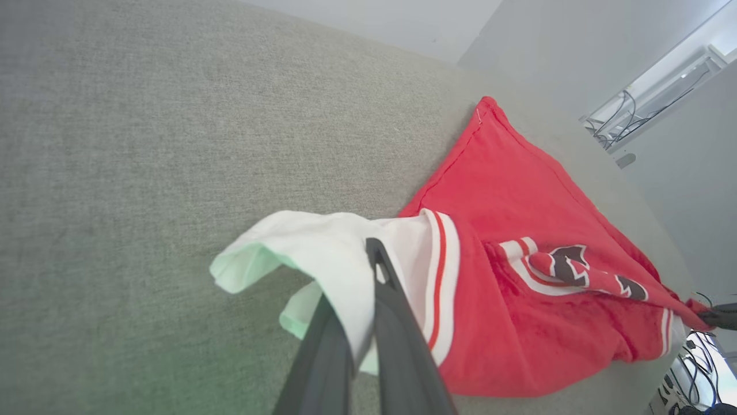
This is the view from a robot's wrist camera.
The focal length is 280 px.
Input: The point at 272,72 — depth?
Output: 8.4 inches
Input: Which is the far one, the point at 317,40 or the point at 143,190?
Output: the point at 317,40
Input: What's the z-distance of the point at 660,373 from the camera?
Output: 11.0 inches
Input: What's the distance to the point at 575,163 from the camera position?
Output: 16.7 inches
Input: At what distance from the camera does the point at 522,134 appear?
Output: 14.5 inches
